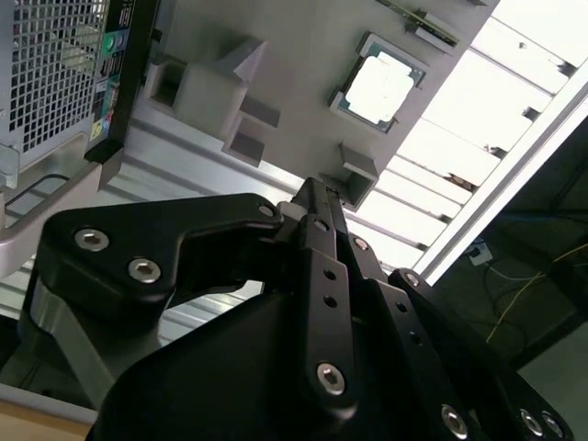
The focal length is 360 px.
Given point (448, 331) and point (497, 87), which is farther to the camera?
point (497, 87)

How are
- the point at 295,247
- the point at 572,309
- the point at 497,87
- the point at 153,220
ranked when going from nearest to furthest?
the point at 153,220 → the point at 295,247 → the point at 497,87 → the point at 572,309

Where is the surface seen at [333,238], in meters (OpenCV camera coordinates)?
(0.013, 0.006, 0.119)

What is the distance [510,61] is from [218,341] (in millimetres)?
328

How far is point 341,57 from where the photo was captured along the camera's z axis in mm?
287

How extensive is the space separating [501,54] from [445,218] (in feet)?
0.511

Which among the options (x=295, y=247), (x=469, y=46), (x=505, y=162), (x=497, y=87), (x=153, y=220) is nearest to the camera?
(x=153, y=220)

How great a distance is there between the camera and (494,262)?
1.397 metres

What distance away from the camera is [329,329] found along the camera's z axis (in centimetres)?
7.4

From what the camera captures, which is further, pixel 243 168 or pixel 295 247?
pixel 243 168

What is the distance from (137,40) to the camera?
0.276 metres

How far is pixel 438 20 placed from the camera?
25.0cm

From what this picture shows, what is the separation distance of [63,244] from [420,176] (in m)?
0.327

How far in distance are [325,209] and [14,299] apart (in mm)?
468

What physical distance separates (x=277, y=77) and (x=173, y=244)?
24.8 cm

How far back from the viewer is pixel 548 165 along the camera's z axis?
1.135m

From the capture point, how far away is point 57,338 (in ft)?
0.243

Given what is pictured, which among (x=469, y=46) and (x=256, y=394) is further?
(x=469, y=46)

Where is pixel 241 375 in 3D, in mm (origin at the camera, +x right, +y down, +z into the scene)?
(-9, 28, 64)

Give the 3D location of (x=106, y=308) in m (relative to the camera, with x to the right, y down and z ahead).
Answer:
(-0.035, 0.017, 0.067)

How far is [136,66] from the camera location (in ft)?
0.941

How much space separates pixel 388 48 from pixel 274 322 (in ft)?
0.842

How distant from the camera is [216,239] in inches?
3.82
